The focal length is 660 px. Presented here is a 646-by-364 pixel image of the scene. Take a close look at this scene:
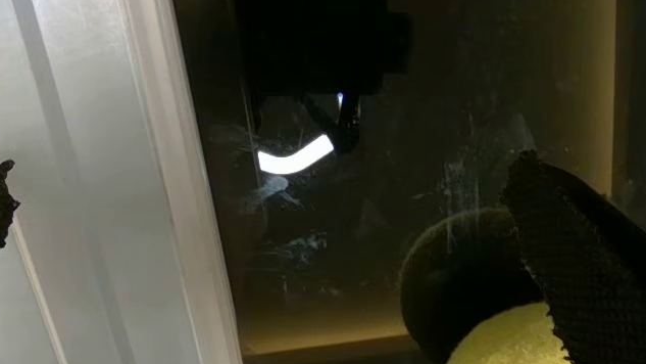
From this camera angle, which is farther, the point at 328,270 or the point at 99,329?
the point at 328,270

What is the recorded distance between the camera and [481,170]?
20.3cm

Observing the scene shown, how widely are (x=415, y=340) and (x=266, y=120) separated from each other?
92 mm

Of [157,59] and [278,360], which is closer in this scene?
[157,59]

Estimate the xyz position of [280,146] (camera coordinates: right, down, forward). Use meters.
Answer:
(-0.013, -0.010, 0.195)

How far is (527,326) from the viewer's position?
0.19 meters

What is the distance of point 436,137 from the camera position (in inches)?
7.78

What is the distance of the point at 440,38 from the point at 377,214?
0.179 ft

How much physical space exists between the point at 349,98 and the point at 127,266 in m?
0.08

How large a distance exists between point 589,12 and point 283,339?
0.13 meters

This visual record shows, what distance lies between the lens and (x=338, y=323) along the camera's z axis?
22.2cm

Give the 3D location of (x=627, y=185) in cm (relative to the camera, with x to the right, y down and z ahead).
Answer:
(8.6, 0.1, 20.8)

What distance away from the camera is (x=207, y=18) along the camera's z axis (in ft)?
0.58

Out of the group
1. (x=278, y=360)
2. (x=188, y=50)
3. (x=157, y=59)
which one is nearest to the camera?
(x=157, y=59)

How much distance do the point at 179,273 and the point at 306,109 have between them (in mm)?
72

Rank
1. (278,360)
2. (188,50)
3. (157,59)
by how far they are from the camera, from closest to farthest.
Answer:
(157,59), (188,50), (278,360)

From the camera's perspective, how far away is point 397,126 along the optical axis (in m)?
0.20

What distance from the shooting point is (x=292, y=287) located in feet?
0.71

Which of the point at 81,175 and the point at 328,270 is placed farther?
the point at 328,270

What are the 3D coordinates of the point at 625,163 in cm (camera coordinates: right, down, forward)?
(8.4, -0.5, 20.5)

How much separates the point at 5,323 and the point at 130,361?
0.03 meters

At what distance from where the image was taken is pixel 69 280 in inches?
5.38

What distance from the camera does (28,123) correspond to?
0.400ft
